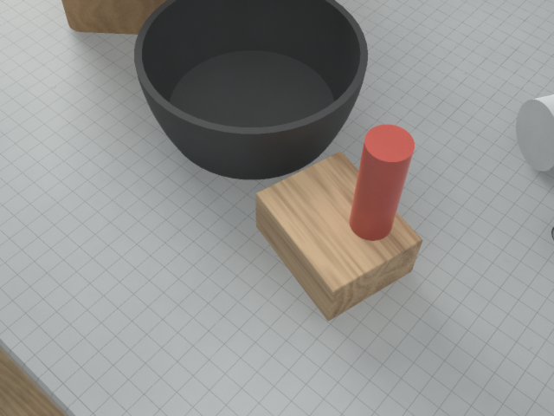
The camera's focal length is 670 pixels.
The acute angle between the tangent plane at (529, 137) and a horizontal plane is 90°.
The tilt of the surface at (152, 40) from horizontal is 84°.
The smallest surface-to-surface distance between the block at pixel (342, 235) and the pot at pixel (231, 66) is 12 mm.
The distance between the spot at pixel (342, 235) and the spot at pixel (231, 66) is 174 mm.
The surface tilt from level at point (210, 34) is 75°.
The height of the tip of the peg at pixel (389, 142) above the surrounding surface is 65 mm.
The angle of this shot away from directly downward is 36°.
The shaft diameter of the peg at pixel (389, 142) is 23 mm.
